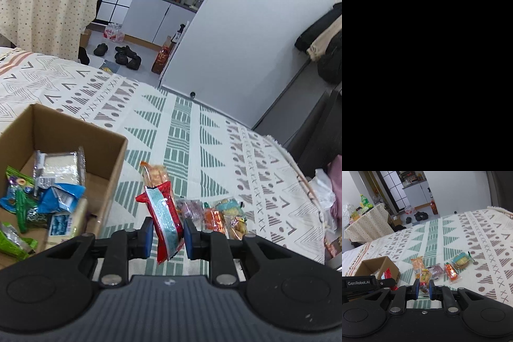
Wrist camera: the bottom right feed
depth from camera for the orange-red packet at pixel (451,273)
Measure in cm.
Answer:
26.3cm
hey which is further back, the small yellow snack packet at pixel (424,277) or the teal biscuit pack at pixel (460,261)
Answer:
the teal biscuit pack
